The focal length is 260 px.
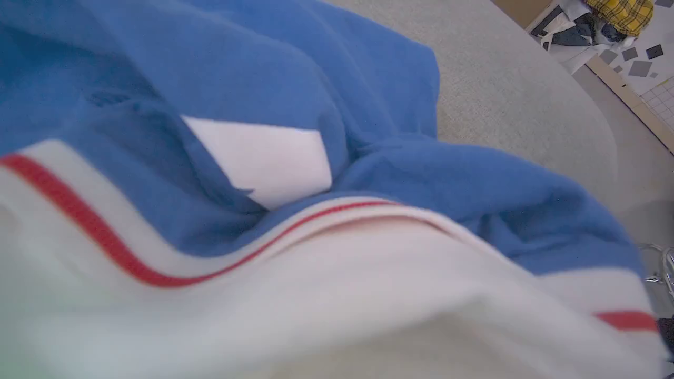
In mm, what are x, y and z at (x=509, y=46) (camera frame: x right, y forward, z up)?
(204, 291, 163)

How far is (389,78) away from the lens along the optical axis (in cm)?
18.4

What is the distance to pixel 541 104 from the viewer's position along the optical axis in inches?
9.72

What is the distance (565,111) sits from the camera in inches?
10.08

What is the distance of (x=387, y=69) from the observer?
0.18m

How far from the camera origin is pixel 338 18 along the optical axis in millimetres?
172

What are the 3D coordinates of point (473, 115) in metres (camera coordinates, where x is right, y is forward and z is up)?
(0.109, 0.199, 0.054)

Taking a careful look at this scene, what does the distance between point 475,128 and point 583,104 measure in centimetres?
20.6

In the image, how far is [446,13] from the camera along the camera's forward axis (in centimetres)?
27.8

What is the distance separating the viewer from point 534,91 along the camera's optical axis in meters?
0.26

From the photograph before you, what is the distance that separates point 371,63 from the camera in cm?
18.0

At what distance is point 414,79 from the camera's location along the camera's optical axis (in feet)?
0.63

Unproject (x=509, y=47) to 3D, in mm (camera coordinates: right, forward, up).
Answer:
(203, 290, 160)
